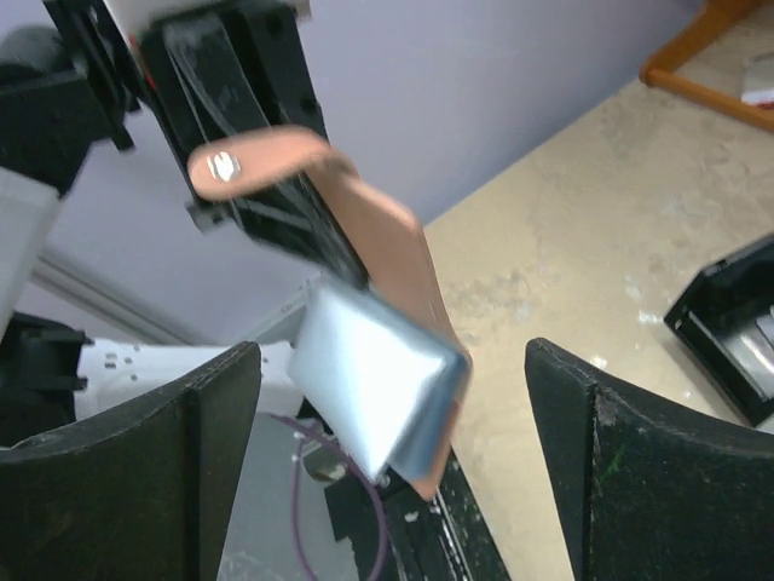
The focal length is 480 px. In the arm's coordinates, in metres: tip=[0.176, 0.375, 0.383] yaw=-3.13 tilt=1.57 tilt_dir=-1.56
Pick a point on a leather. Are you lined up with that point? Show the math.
Leather: at (385, 233)
Going straight down, the gripper lands at: (610, 552)
Offset right in the picture ≈ 0.001 m
Offset up in the picture ≈ 0.044 m
Picture right, in the arm's axes = (cos(yaw), sin(yaw)) = (cos(-3.13), sin(-3.13)) = (-1.000, -0.012)
Picture up, in the arm's axes = (-sin(yaw), cos(yaw)) = (0.012, -1.000)
Move = offset right · picture right + offset up · picture up = 0.001 · (-1.000, -0.012) + 0.044 · (0.012, -1.000) = (0.000, -0.044) m
Target = tip + move = (0.176, 0.375) + (0.000, -0.044) = (0.176, 0.331) m
Distance to move = √(0.000² + (-0.044)²) = 0.044 m
Lined up (within 0.02 m)? 0.044 ≥ 0.02, so no
